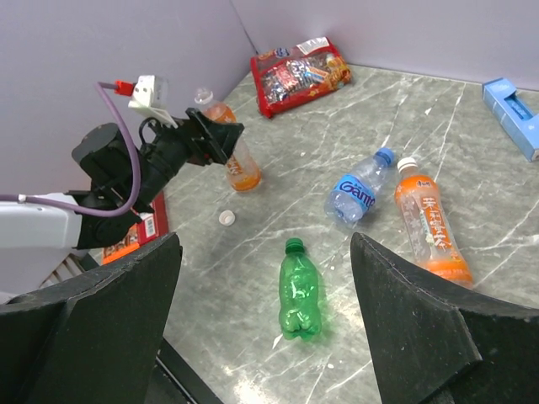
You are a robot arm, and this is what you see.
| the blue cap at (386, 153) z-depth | 574mm |
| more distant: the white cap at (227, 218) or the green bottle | the white cap |
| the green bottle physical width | 58mm |
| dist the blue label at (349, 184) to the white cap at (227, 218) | 259mm |
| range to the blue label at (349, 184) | 519mm |
